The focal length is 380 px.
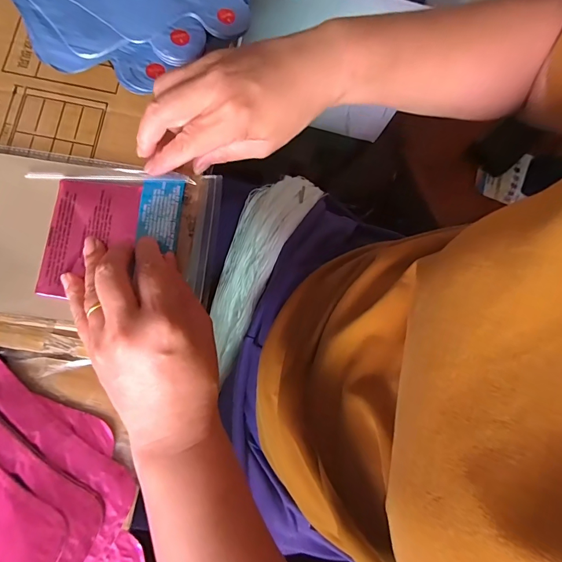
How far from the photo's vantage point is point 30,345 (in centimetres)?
23.9

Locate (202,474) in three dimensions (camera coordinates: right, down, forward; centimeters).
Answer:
(-4.6, 10.5, 21.0)

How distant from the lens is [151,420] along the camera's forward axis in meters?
0.212

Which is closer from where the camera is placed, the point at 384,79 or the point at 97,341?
the point at 97,341

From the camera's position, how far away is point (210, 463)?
0.711 feet

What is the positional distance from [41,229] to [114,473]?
17.4cm

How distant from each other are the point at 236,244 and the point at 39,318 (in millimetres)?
286

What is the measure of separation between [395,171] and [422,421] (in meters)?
1.074

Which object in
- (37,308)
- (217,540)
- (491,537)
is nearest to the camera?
(491,537)

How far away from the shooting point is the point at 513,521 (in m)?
0.159

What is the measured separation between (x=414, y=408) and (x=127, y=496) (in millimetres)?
184

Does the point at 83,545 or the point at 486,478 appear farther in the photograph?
the point at 83,545

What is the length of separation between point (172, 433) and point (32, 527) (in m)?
0.103

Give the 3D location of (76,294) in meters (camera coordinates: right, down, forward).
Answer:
(-0.139, 0.008, 0.236)

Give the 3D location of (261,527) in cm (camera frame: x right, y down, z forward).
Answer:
(-1.5, 14.2, 23.1)

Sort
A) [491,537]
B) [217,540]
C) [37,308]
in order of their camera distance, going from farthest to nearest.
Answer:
[37,308]
[217,540]
[491,537]

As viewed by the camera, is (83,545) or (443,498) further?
(83,545)

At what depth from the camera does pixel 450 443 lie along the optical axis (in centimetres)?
18.6

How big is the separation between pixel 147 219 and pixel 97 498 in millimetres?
183

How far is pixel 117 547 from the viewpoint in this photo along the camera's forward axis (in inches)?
9.17

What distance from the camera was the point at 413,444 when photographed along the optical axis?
0.662ft

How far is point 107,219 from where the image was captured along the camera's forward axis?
0.254 metres

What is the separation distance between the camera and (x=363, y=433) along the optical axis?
0.917ft
